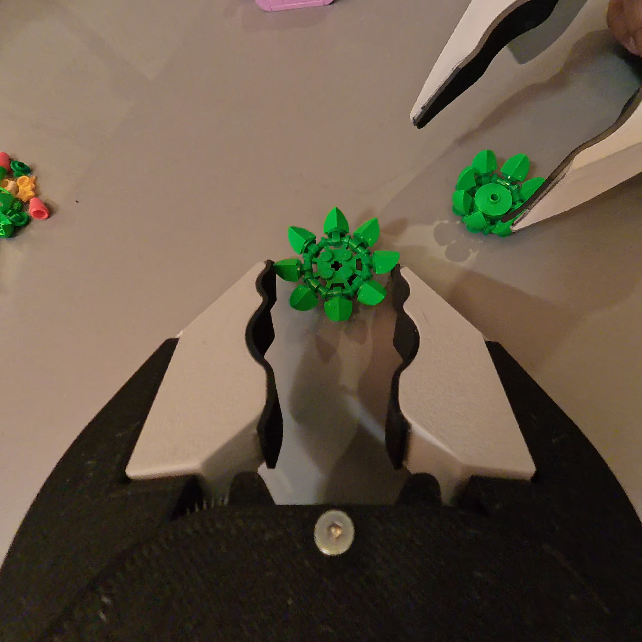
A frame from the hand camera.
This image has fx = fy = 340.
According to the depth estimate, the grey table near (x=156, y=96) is 195 mm from the camera.
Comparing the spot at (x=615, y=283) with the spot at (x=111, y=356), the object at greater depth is the spot at (x=111, y=356).
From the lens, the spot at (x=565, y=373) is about 135 mm away.
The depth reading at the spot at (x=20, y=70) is 213 mm.
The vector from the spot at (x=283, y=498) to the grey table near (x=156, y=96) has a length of 224 mm.
